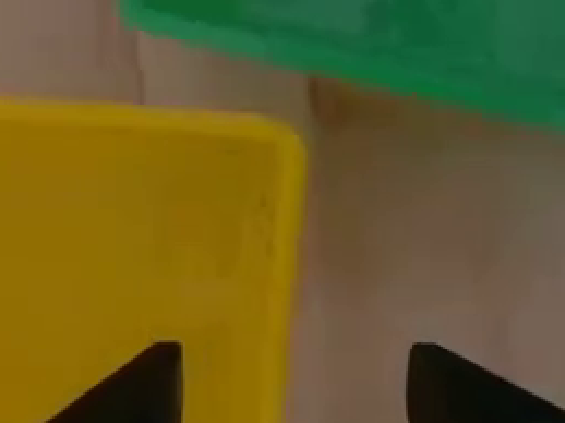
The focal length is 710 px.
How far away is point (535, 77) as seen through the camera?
192 mm

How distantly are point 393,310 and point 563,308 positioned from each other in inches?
1.86

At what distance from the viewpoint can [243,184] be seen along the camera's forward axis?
195 mm

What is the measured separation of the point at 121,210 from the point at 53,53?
1.94 inches

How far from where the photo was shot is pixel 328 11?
194mm

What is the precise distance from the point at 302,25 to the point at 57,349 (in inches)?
4.50

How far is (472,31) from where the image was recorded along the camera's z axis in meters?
0.193

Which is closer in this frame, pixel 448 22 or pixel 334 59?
pixel 334 59

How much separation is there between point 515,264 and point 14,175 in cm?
14.1

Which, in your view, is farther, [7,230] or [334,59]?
[7,230]

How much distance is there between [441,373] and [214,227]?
0.111 metres

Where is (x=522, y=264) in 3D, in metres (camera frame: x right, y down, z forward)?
(0.067, 0.015, 0.200)

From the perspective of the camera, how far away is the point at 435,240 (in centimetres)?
20.1

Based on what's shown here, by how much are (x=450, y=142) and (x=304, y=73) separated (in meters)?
0.044

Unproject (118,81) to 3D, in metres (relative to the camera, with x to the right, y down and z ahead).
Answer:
(-0.046, -0.037, 0.200)

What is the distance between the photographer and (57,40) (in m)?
0.200

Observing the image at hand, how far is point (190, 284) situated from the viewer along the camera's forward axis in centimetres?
19.8

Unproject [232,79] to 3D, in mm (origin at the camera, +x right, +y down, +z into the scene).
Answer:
(-14, -36, 199)

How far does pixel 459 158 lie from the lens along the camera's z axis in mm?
198

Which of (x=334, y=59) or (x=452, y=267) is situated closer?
(x=334, y=59)

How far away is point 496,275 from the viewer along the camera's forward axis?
201 mm
